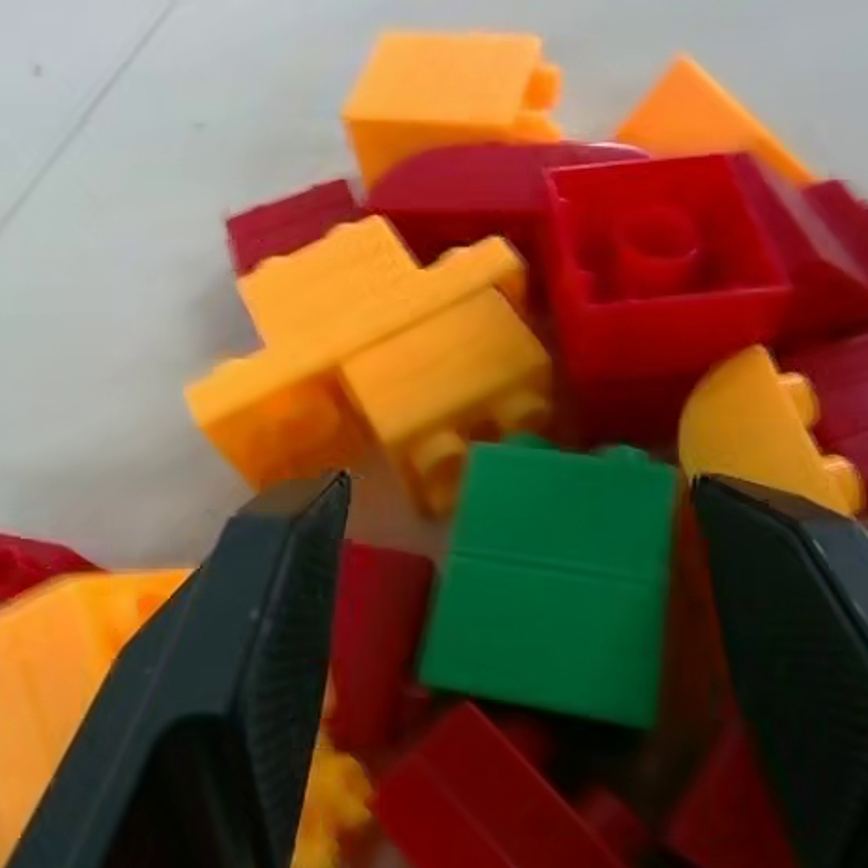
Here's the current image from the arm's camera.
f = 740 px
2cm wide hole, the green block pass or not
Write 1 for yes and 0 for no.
0
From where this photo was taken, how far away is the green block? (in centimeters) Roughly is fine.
10
